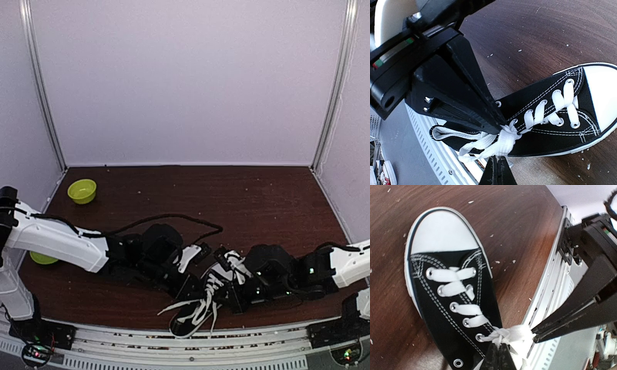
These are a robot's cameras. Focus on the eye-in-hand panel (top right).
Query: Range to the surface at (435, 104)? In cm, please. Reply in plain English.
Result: The surface at (435, 104) appears at a camera distance of 10 centimetres.
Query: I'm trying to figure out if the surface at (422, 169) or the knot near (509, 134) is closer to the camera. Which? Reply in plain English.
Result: Looking at the surface at (422, 169) and the knot near (509, 134), what sits nearer the lens is the knot near (509, 134).
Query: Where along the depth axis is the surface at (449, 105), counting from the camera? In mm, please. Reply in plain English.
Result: Along the camera's viewing axis, the surface at (449, 105) is 103 millimetres out.
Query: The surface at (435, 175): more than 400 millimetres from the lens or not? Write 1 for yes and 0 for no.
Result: 0
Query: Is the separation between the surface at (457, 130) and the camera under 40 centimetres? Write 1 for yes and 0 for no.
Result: 1
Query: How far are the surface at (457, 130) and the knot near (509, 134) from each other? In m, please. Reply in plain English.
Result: The direct distance between the surface at (457, 130) and the knot near (509, 134) works out to 0.09 metres.
